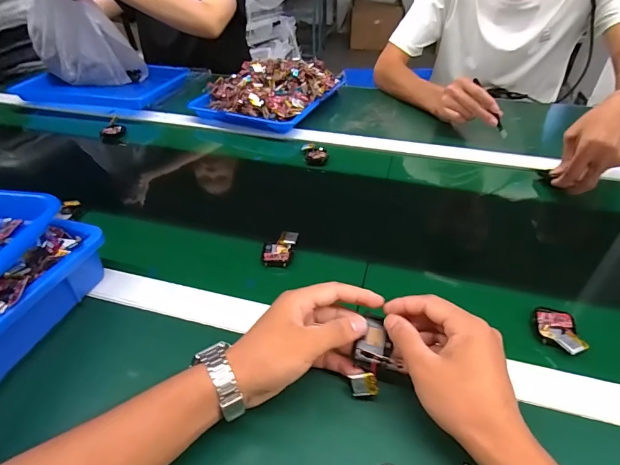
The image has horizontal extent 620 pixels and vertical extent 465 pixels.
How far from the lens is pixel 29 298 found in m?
0.345

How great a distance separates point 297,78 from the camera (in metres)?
0.788

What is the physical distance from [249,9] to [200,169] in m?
0.644

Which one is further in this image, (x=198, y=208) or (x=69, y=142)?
(x=198, y=208)

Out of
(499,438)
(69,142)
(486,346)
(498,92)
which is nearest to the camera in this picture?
(499,438)

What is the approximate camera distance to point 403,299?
13.07 inches

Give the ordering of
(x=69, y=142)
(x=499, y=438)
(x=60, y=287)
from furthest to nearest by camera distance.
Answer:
(x=69, y=142), (x=60, y=287), (x=499, y=438)

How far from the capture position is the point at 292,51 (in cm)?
174.5

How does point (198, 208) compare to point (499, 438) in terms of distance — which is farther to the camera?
point (198, 208)

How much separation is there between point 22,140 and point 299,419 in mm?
1080

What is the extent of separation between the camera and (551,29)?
2.640 feet

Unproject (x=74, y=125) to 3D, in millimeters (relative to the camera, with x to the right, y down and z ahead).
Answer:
(-602, -274, 986)

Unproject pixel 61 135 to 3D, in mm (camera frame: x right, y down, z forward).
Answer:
(-666, -261, 1031)

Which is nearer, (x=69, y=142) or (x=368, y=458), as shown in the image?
(x=368, y=458)

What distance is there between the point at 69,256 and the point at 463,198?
3.085ft

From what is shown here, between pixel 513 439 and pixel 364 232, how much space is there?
116.2 centimetres

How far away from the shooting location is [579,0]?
76.4cm

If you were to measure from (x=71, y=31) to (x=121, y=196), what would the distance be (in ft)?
1.352

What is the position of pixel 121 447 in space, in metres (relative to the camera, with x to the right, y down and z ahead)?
(-0.124, 0.142, 0.254)

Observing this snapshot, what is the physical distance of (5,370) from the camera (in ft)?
1.129

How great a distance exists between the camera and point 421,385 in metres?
0.285

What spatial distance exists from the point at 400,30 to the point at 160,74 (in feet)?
1.935

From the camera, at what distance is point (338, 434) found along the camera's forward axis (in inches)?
12.48
